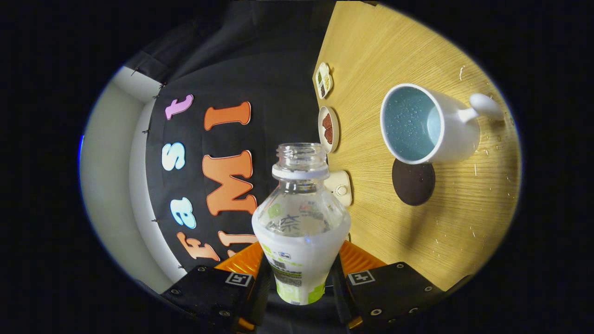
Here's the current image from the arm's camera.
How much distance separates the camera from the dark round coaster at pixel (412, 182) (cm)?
18.5 cm
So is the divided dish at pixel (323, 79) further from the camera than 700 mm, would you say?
No
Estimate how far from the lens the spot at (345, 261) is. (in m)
0.089 m
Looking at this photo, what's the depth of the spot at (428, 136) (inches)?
4.7 in
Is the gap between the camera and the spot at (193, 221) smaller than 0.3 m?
No
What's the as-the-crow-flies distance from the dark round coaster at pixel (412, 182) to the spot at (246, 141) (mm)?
697 mm
